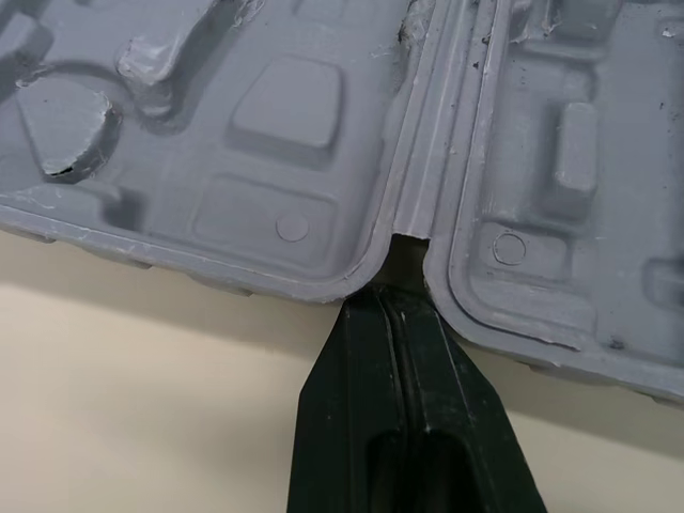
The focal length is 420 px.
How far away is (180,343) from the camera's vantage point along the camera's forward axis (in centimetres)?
9.9

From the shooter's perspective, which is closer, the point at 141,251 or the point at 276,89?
the point at 141,251

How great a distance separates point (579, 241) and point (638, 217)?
17 mm

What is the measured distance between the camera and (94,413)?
0.10 meters

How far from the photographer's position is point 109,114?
0.11 meters

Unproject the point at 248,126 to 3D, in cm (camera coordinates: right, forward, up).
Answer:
(-2.5, 10.7, 3.3)

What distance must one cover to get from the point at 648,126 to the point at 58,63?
0.520ft

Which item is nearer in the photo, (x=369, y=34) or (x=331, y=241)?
(x=331, y=241)

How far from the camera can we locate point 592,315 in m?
0.09

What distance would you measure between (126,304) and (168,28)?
7.3cm

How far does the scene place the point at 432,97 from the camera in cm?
9.3

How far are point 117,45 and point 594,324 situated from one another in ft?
0.45

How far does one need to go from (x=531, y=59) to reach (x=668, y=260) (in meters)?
0.06

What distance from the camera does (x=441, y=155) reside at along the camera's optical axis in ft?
0.29

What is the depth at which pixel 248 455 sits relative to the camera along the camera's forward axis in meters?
0.09

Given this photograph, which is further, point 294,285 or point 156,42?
point 156,42

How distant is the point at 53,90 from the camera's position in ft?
0.36

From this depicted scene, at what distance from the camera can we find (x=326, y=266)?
9.3 cm

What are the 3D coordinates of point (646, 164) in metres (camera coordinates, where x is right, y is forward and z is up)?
(0.075, 0.104, 0.023)

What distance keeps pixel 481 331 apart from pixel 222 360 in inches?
2.29

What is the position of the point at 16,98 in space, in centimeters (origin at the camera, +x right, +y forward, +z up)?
(-8.7, 10.9, 4.2)
